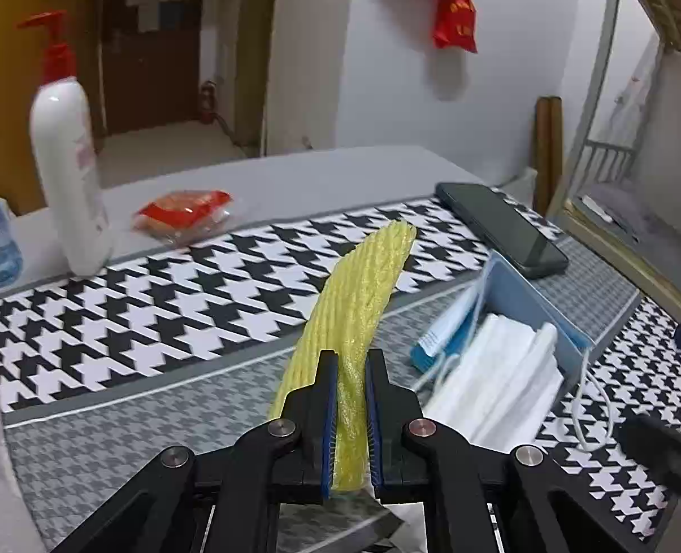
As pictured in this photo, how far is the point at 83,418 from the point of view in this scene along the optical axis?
138mm

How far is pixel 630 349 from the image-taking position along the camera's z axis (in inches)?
8.37

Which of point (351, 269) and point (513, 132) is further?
point (513, 132)

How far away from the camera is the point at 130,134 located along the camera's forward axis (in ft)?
9.397

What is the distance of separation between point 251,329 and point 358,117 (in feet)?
4.081

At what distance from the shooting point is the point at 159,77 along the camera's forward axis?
2735 mm

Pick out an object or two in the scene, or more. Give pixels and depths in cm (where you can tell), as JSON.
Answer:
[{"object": "red packet", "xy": [183, 210], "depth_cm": 26.3}, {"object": "lotion pump bottle", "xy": [70, 182], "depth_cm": 17.7}, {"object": "yellow foam net sleeve", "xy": [358, 295]}]

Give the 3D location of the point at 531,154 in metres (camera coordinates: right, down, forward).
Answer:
(1.255, -0.802, 1.946)

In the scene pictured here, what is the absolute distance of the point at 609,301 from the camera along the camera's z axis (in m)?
0.261

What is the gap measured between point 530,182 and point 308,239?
6.581 feet

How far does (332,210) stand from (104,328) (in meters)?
0.225

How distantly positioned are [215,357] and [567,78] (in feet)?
8.264

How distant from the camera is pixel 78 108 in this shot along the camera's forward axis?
16.6 cm

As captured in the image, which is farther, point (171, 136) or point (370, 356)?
point (171, 136)

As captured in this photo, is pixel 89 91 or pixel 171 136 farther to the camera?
pixel 171 136

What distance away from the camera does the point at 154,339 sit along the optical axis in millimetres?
189

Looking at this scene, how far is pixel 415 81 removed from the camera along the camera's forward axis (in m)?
1.259

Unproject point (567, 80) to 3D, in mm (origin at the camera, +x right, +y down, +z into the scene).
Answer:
(1477, -1282, 1652)
